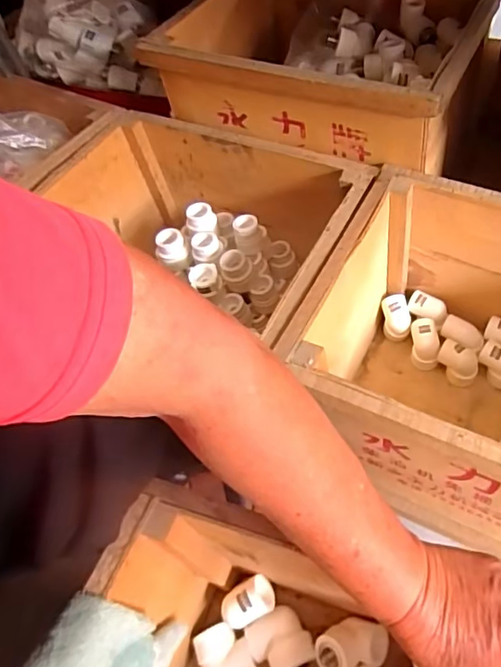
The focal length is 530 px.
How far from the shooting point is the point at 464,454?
425 mm

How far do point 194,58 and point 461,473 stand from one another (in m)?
0.575

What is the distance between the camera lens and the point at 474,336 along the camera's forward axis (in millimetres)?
711

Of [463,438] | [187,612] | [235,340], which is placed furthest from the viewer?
[187,612]

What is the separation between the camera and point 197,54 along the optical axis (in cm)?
64.2

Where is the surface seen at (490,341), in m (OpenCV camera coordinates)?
(0.337, 0.005, 0.690)

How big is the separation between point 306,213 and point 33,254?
0.610 metres

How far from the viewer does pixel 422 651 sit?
34.8 centimetres

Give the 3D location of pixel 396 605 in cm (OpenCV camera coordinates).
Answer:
(9.5, 16.4, 34.1)

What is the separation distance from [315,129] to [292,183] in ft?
0.287

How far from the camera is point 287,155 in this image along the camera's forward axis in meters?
0.684

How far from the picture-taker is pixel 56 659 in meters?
0.416

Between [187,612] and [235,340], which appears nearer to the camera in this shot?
[235,340]

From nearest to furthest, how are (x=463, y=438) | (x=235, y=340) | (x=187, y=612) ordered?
(x=235, y=340) < (x=463, y=438) < (x=187, y=612)

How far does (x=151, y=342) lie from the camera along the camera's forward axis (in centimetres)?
22.3

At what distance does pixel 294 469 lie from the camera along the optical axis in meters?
0.278

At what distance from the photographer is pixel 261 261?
2.447 feet

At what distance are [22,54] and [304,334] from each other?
31.34 inches

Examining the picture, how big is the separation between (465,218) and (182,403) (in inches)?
19.43

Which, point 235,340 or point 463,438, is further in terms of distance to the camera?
point 463,438

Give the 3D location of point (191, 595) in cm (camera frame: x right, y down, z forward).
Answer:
(-4.9, 25.7, 59.6)

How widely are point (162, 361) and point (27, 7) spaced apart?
37.40 inches
